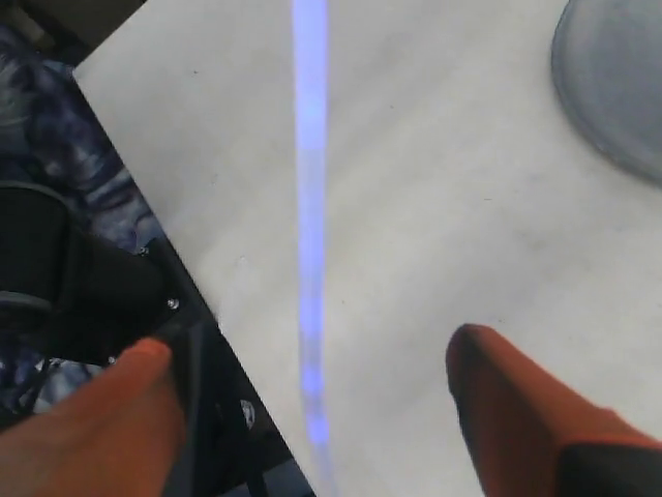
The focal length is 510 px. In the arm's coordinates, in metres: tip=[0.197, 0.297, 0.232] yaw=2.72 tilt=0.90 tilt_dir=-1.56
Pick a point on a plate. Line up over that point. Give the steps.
Plate: pixel (621, 72)
Where the gripper would land: (503, 429)
Error right in the image: about 0.114 m
Error up in the image: about 0.244 m
Image right, in the arm's axes = (cos(yaw), sin(yaw)) = (cos(2.72), sin(2.72)) = (-0.912, 0.409)
Image up, in the arm's axes = (-sin(yaw), cos(yaw)) = (-0.409, -0.912)
Move = error right * image right + error up * image up = 0.114 * (-0.912, 0.409) + 0.244 * (-0.409, -0.912) = (-0.204, -0.176) m
Target = tip + move = (0.197, 0.297) + (-0.204, -0.176) = (-0.007, 0.121) m
Length of the move = sqrt((-0.204)^2 + (-0.176)^2) = 0.269 m
Lined up to begin with (within 0.02 m)? 0.269 >= 0.02, so no
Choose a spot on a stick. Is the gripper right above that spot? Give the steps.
Stick: pixel (311, 207)
Where the gripper would land: (503, 429)
Error right in the image: about -0.141 m
Error up in the image: about 0.188 m
Image right, in the arm's axes = (cos(yaw), sin(yaw)) = (cos(2.72), sin(2.72)) = (-0.912, 0.409)
Image up, in the arm's axes = (-sin(yaw), cos(yaw)) = (-0.409, -0.912)
Move = error right * image right + error up * image up = -0.141 * (-0.912, 0.409) + 0.188 * (-0.409, -0.912) = (0.052, -0.229) m
Target = tip + move = (0.197, 0.297) + (0.052, -0.229) = (0.249, 0.068) m
Length of the move = sqrt(0.052^2 + (-0.229)^2) = 0.235 m
Lined up (within 0.02 m)? 0.235 >= 0.02, so no
